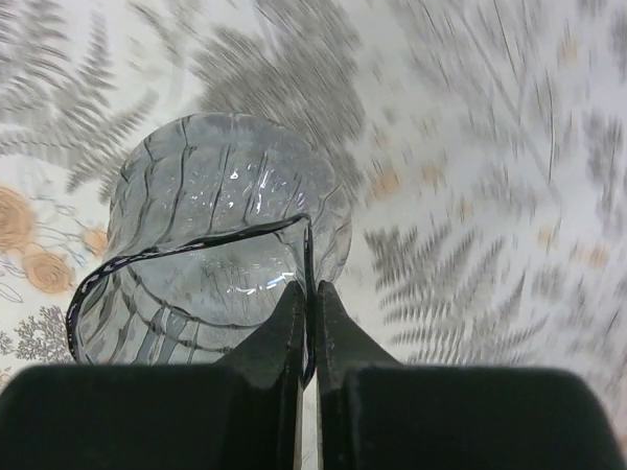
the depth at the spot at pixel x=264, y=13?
About 20.7 centimetres.
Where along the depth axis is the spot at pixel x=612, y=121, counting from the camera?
The spot at pixel x=612, y=121 sits about 23.5 centimetres away.
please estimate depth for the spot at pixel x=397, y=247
Estimated at 25.6 centimetres.
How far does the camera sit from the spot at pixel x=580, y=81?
I'd say 22.7 centimetres.
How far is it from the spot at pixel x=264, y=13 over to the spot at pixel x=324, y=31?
That's roughly 3.1 centimetres.
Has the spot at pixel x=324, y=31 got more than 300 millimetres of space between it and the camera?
No.
